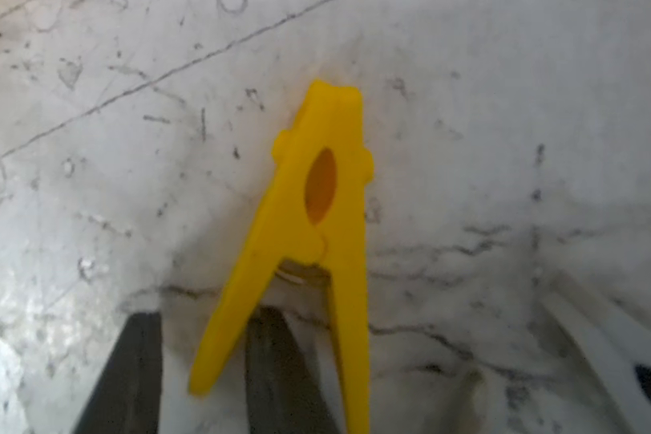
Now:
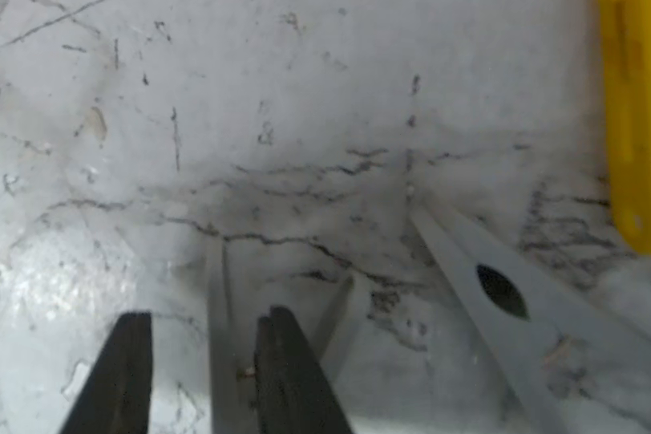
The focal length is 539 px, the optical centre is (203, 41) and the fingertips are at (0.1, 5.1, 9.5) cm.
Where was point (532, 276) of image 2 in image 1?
out of view
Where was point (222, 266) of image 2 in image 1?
[326, 360]
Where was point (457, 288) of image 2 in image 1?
[608, 386]
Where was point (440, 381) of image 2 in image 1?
out of view
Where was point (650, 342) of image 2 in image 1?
out of view
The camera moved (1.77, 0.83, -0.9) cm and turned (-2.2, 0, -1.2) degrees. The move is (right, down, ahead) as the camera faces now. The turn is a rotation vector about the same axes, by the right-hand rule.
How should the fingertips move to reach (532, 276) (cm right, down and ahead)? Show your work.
Match in image 1: out of view, so can't triangulate
Depth: about 9.1 cm
Right of the camera: about 5.6 cm
Down from the camera: about 3.7 cm
From the fingertips = (right, down, depth) - fingertips = (5.6, 3.7, 9.1) - (0.1, 5.1, 9.5) = (5.5, -1.4, -0.4) cm
Between the fingers? no
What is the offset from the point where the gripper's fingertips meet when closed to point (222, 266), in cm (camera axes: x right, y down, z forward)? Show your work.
Match in image 1: (326, 360)
Lens distortion: small
Without the rotation = (326, 360) rotated by (2.2, 0, 1.2) degrees = (317, 335)
Disparity in x = 317 - 222 = 95 px
Pixels from centre = 317 - 203 = 114 px
Depth = (focal length * move right - pixels from centre * move ahead) / disparity = (539 * 1.77 - 114 * (-0.9)) / 95 = (954.03 - (-102.6)) / 95 = 1056.63 / 95 = 11.1 cm
Right of the camera: about 0.4 cm
Down from the camera: about 4.4 cm
From the fingertips = (right, down, depth) - fingertips = (0.4, 4.4, 11.1) - (0.1, 5.1, 9.5) = (0.3, -0.7, 1.6) cm
Between the fingers? no
